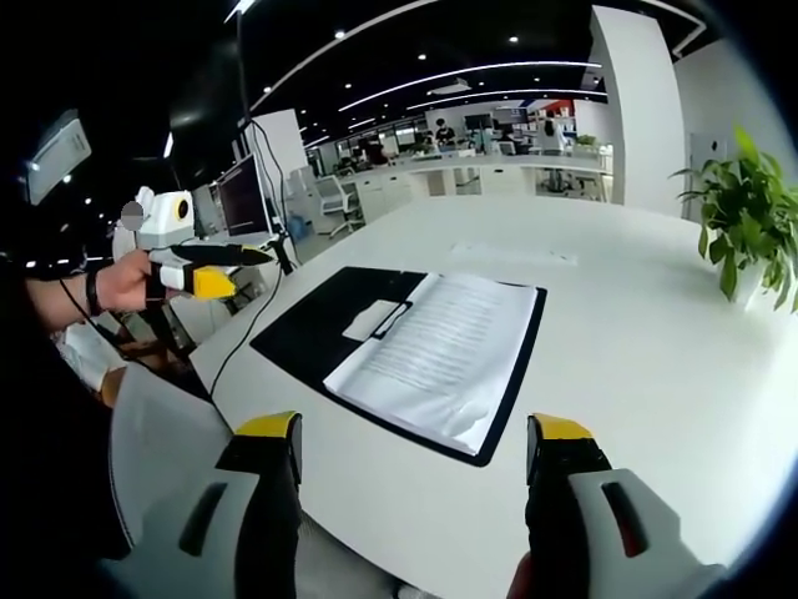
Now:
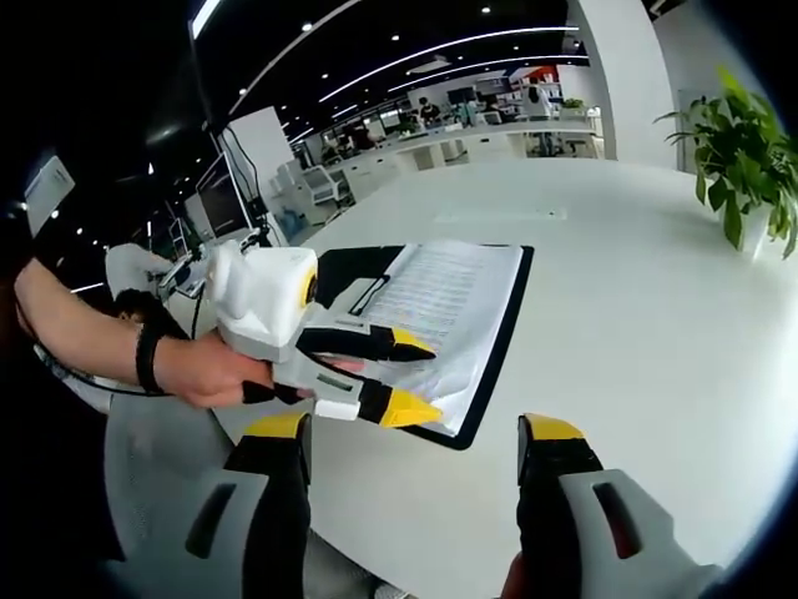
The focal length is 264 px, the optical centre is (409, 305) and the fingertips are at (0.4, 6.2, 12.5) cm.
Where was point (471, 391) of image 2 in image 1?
[491, 416]
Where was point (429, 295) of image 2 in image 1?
[452, 325]
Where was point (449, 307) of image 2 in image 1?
[470, 338]
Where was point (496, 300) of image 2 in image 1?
[513, 336]
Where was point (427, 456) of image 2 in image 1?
[446, 470]
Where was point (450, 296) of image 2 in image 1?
[472, 328]
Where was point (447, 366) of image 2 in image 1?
[470, 392]
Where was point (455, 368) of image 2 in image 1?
[477, 394]
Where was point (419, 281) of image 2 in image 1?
[442, 311]
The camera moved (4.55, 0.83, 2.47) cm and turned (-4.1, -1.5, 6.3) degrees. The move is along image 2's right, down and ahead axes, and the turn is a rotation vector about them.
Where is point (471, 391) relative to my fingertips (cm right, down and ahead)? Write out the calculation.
Match in image 1: (491, 416)
Lens distortion: too large to triangulate
Depth by eye ~ 22.6 cm
Right of the camera ~ 5.7 cm
Down from the camera ~ 7.8 cm
From the fingertips = (right, down, depth) - fingertips = (5.7, 7.8, 22.6) - (0.4, 6.2, 12.5) = (5.3, 1.6, 10.1) cm
Is that point where the fingertips would close? no
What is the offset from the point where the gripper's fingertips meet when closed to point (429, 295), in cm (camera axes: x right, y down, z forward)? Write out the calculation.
Match in image 1: (452, 325)
Lens distortion: small
With the camera's turn undone = (452, 325) rotated by (4.1, 1.5, -6.3) degrees = (460, 301)
Parallax in x = 460 - 429 = 31 px
Pixels from centre = 460 - 409 = 51 px
Depth = (focal length * move right - pixels from centre * move ahead) / parallax = (264 * 4.55 - 51 * 2.47) / 31 = (1201.2 - 125.97) / 31 = 1075.23 / 31 = 34.7 cm
Right of the camera = (x - centre x) * depth / focal length = (429 - 409) * 34.7 / 264 = 2.6 cm
Down from the camera = (y - centre y) * depth / focal length = (295 - 305) * 34.7 / 264 = -1.3 cm
From the fingertips = (right, down, depth) - fingertips = (2.6, -1.3, 34.7) - (0.4, 6.2, 12.5) = (2.2, -7.5, 22.2) cm
Is that point where the fingertips would close? no
